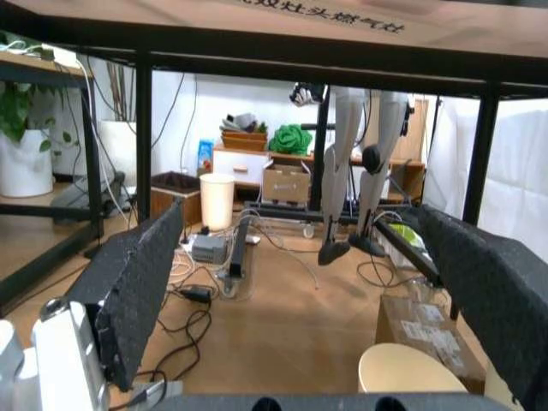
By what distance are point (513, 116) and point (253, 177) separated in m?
1.74

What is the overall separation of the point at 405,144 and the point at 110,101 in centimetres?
271.6

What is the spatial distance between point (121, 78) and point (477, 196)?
2.59 metres

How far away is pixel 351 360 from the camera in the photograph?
1051 mm

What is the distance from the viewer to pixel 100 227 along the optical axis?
1699 mm

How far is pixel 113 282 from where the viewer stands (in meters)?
0.07

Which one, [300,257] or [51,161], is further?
[51,161]

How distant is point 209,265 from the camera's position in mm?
1558

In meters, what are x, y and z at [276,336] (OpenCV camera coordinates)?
(0.013, 0.395, 1.125)

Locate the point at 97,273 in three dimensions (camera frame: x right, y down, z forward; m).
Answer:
(-0.048, 0.013, 0.075)

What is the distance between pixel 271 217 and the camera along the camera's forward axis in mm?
2020

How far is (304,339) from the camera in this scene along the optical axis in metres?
1.13

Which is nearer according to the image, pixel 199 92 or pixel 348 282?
pixel 348 282

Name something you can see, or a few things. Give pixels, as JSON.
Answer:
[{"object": "worktop", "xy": [282, 26]}]

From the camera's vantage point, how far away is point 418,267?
56.99 inches

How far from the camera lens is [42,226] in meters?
1.77

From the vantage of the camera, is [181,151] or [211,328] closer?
[211,328]

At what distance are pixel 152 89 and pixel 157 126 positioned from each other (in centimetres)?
25.6
